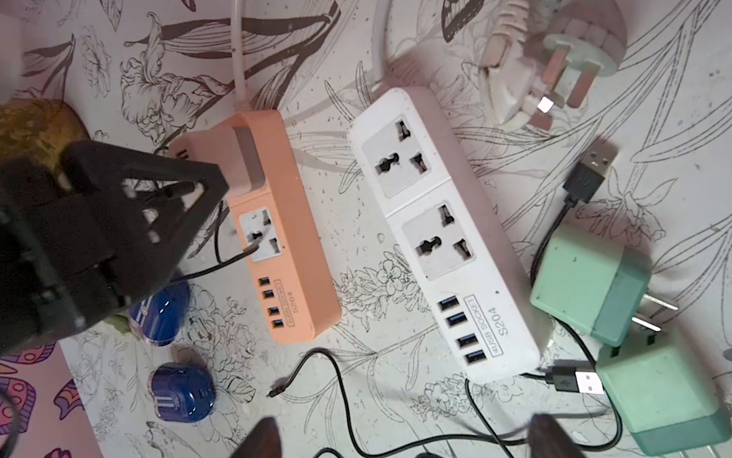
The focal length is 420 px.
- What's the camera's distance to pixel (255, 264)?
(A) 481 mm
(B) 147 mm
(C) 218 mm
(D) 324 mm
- D
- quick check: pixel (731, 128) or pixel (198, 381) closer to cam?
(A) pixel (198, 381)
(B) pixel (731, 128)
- B
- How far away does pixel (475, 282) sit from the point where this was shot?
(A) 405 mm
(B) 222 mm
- B
